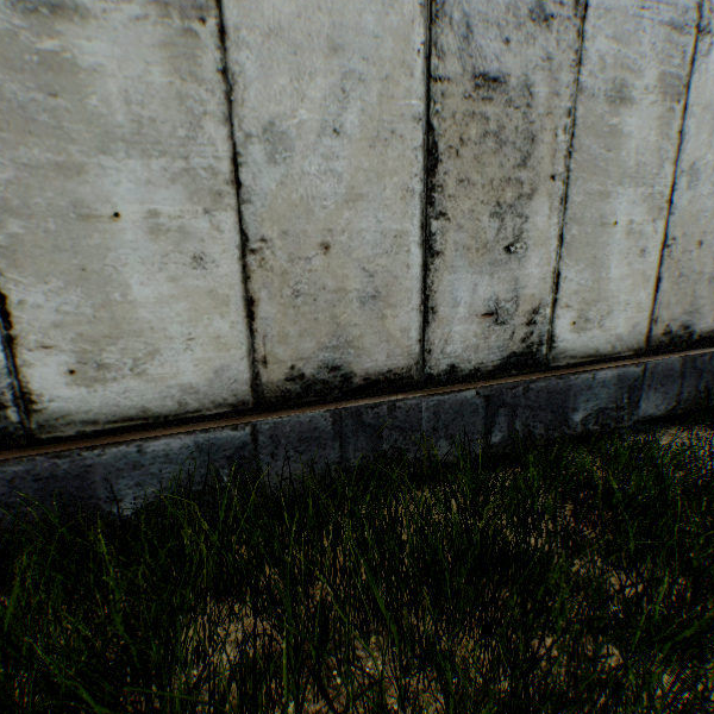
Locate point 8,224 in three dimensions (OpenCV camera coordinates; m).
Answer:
(-1.72, -0.65, 1.84)

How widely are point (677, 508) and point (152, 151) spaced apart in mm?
3433

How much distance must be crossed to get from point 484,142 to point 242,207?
174 cm

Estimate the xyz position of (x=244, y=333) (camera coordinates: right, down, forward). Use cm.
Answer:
(-70, -14, 236)

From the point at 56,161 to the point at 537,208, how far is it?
307 cm

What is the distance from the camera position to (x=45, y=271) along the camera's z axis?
1.93m

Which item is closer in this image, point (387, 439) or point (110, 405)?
point (110, 405)

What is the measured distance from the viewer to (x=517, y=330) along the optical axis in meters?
3.13

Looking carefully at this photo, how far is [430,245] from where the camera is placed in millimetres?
2689

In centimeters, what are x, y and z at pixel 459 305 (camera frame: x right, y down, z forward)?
(77, -39, 288)

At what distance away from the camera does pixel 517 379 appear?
321cm

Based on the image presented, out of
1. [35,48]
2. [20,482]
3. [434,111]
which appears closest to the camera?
[35,48]

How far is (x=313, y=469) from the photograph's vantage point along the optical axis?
2579 mm

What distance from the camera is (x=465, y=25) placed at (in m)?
2.45

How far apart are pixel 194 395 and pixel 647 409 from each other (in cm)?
425

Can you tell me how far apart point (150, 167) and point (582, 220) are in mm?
3131

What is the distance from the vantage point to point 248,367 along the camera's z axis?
2412mm

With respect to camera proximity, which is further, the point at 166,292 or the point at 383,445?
the point at 383,445

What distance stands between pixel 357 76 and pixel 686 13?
2872mm

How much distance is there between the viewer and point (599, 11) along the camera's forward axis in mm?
2769

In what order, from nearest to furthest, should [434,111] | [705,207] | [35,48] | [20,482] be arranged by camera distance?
[35,48] → [20,482] → [434,111] → [705,207]

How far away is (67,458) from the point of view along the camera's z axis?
212cm

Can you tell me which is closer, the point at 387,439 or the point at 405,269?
the point at 405,269
